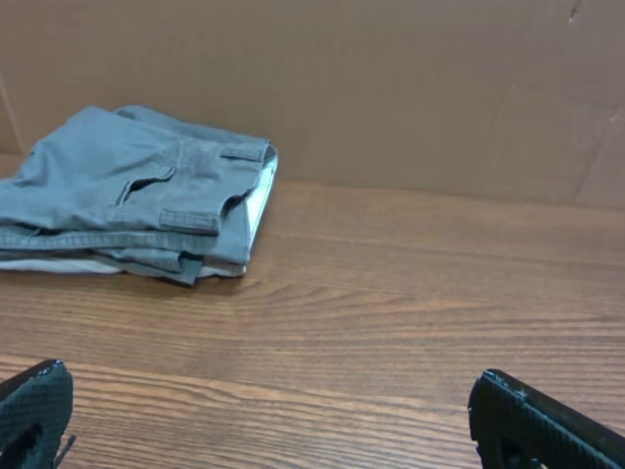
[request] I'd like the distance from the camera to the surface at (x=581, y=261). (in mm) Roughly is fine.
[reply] 493 millimetres
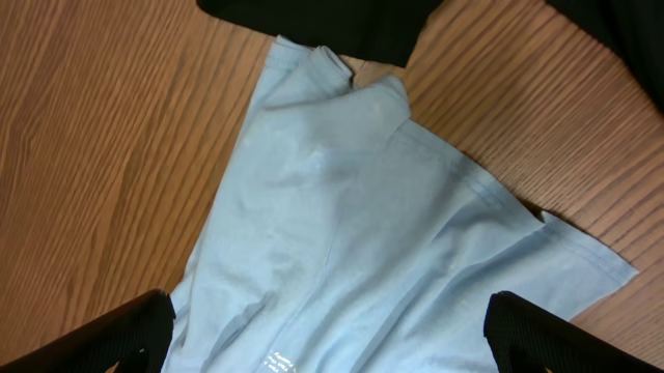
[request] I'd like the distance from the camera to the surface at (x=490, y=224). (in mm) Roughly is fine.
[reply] 239 millimetres
